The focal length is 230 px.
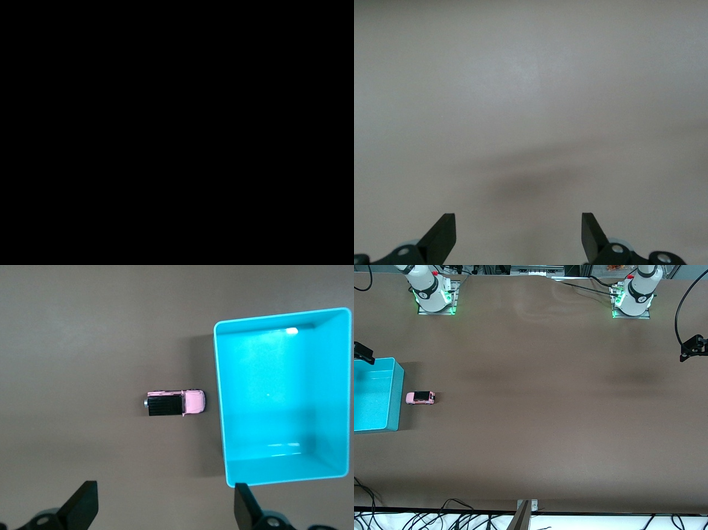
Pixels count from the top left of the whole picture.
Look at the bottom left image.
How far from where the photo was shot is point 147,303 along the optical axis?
50.5 cm

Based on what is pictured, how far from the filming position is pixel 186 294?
49.9 cm

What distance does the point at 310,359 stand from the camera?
1.617ft

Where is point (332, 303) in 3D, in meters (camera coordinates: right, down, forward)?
(0.334, -0.202, 0.489)

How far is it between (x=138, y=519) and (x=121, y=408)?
291 mm

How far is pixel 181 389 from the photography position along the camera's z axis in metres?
0.532

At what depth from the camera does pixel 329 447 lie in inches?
17.85

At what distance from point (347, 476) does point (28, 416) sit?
2.548ft

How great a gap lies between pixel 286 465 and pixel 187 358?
0.316m

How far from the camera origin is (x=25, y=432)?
0.560 metres

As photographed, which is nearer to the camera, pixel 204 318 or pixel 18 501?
pixel 204 318

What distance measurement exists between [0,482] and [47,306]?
44.4 cm

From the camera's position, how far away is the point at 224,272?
1.604ft

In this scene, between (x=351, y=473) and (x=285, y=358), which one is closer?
(x=285, y=358)

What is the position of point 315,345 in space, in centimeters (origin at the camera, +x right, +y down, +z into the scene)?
(29.2, -10.9, 48.4)

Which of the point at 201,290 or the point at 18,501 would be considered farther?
the point at 18,501

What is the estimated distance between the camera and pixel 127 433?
0.551 m
